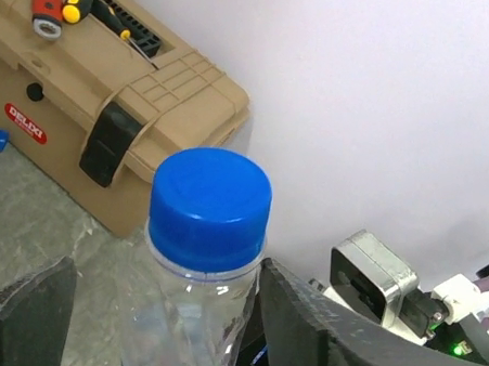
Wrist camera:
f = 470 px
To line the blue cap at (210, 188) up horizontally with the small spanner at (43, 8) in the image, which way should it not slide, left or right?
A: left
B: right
B
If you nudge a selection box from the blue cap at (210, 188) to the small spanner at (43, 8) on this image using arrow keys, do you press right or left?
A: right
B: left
B
